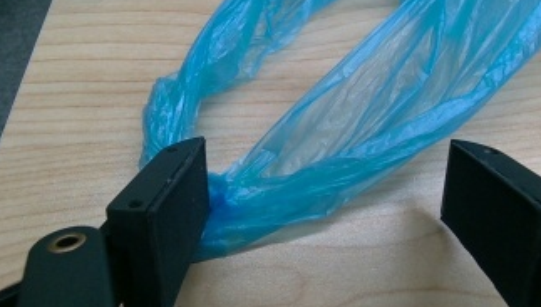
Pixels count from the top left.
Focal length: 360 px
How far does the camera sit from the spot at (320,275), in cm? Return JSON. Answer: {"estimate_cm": 10.2}
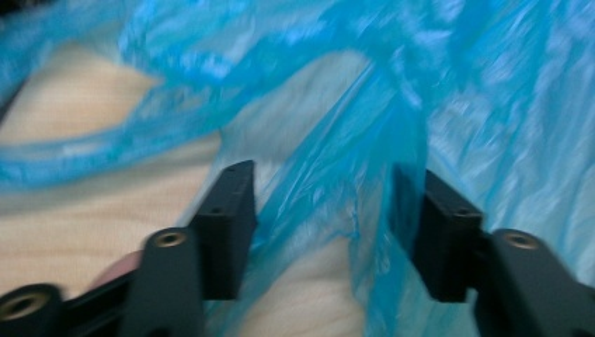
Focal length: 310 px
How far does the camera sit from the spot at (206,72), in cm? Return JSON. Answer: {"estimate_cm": 13.7}
